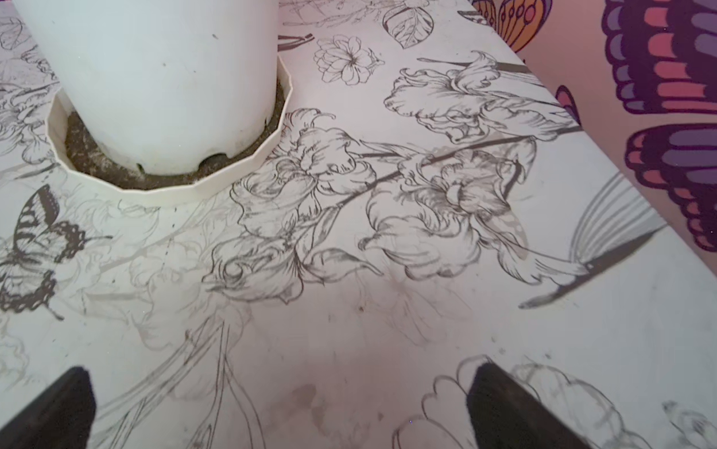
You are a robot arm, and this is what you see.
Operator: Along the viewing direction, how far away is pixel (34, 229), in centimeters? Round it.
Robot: 20 centimeters
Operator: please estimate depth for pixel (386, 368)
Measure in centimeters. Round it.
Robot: 19 centimeters
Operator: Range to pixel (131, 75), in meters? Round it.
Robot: 0.16 meters
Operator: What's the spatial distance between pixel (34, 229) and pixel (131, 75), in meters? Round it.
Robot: 0.11 meters
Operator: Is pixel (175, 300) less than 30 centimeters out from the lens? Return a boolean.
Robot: true
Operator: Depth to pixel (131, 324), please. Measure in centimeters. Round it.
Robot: 18 centimeters
